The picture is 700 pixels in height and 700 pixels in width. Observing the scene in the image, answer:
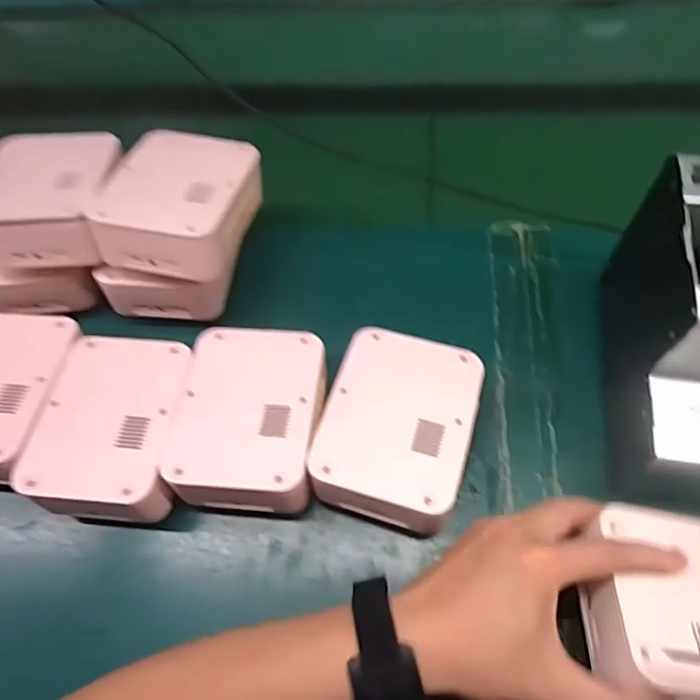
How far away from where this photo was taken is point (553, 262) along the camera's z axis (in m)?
0.49

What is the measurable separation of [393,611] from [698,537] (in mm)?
190

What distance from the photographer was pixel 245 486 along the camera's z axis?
0.36 m

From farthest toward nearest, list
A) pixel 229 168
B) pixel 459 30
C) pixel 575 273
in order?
pixel 459 30, pixel 575 273, pixel 229 168

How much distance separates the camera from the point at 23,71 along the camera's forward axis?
101.0 centimetres

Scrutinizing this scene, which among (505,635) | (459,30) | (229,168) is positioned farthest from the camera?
(459,30)

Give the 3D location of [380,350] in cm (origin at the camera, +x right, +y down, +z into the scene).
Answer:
(2.3, 0.0, 41.2)

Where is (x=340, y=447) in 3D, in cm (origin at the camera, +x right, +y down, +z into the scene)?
(-0.6, 6.6, 37.3)

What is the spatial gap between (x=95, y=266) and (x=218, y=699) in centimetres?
31.6

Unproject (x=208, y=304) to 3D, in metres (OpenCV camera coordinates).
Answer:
(-0.117, -0.038, 0.457)

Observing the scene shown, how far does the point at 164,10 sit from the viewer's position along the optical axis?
77.7 centimetres

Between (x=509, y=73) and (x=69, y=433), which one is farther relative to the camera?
(x=509, y=73)

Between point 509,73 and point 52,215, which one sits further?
point 509,73

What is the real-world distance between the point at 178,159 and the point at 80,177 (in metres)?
0.08

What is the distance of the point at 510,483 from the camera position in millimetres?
408

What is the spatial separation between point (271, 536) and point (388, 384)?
0.14 metres

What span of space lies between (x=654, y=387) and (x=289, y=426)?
0.24 metres

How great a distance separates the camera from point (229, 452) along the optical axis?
37.1 cm

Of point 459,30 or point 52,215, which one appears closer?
point 52,215

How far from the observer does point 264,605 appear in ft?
1.26

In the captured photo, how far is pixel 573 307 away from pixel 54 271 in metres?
0.43

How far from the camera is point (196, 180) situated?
16.69 inches

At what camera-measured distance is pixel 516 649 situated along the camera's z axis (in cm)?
27.5
